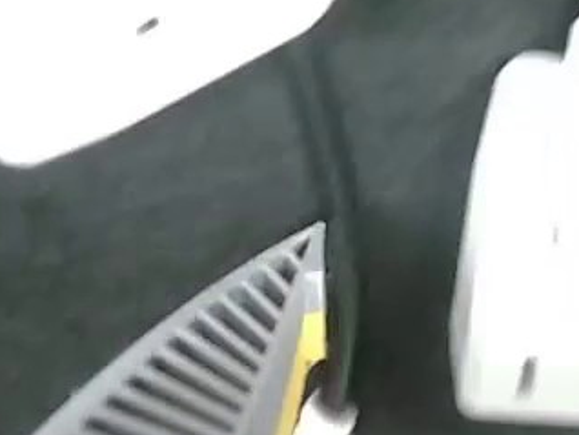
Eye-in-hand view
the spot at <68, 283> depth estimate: 14 cm.
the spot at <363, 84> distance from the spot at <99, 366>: 7 cm.
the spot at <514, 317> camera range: 11 cm.
